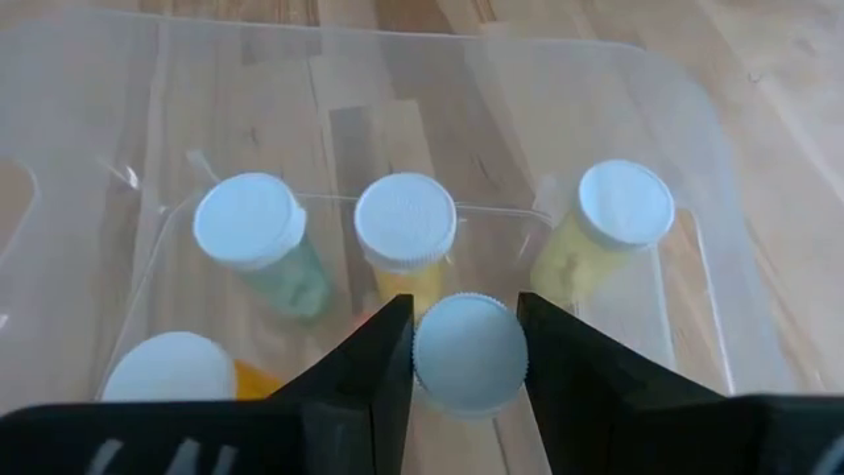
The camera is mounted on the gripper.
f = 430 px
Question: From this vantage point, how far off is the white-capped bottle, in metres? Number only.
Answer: 0.088

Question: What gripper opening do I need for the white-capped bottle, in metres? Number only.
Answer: 0.023

